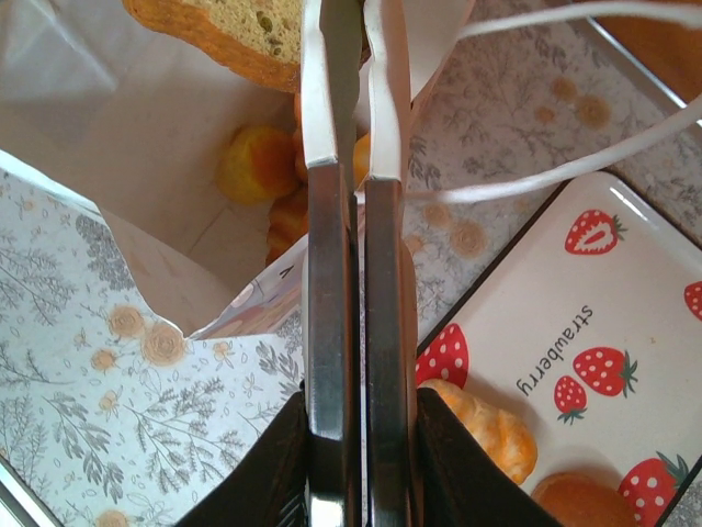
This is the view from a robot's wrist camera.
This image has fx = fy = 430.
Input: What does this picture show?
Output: It shows my gripper above an open white bag holding bread and other items, beside a strawberry-patterned tray on a floral tablecloth.
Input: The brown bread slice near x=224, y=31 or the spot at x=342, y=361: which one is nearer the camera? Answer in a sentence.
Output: Comparing the brown bread slice near x=224, y=31 with the spot at x=342, y=361, the nearer to the camera is the spot at x=342, y=361.
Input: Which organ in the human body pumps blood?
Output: The heart
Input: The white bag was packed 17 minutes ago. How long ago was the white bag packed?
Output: 17 minutes ago
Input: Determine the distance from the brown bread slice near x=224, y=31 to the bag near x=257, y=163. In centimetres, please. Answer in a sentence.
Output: Measured point to point, the brown bread slice near x=224, y=31 and the bag near x=257, y=163 are 20.3 cm apart.
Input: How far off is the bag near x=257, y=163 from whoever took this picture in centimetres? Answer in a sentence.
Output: The scene depth at the bag near x=257, y=163 is 31.0 cm.
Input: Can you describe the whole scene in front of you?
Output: My gripper is reaching over a table covered with a floral cloth, next to an open white bag with a slice of bread at its opening and some yellow and orange items inside. To the right is a pale tray decorated with red strawberries, with a couple of bread-like items on it.
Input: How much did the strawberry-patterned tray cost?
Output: I can't tell its price from the photo.
